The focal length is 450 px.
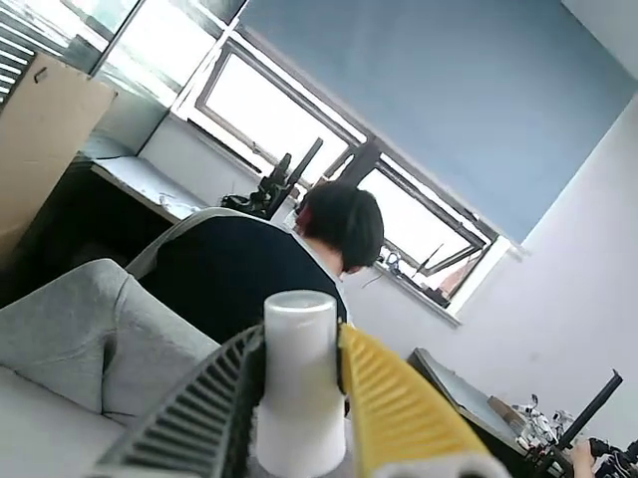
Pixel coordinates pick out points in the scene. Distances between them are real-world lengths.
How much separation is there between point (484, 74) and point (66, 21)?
5.309 feet

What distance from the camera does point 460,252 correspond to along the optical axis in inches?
85.96

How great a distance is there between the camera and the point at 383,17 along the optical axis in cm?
192.0

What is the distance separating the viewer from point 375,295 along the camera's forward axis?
2.163 m

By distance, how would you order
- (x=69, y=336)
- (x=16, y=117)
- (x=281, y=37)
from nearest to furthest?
(x=69, y=336) → (x=16, y=117) → (x=281, y=37)

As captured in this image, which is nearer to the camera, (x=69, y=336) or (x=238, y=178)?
(x=69, y=336)

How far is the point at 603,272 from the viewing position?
2.219m

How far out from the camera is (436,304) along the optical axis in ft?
7.185

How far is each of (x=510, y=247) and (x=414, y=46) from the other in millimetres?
1035

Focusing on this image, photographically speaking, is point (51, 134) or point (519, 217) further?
point (519, 217)

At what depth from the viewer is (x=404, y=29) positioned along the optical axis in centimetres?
192.9

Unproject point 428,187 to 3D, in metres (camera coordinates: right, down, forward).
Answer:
(0.502, -0.244, 2.097)

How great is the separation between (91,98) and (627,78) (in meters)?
2.206

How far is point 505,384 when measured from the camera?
226.3 cm

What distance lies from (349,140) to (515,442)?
4.674 feet

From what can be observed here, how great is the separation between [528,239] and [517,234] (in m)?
0.114

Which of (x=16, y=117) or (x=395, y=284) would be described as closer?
(x=16, y=117)

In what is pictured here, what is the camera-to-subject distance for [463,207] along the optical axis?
6.951ft

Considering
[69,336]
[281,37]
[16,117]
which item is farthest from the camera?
[281,37]

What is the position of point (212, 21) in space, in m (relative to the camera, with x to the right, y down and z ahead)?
(-0.430, -0.873, 1.801)

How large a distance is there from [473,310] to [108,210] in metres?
1.686

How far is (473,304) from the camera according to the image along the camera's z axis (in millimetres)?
2200

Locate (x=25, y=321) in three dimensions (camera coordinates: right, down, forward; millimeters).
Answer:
(-279, 77, 426)
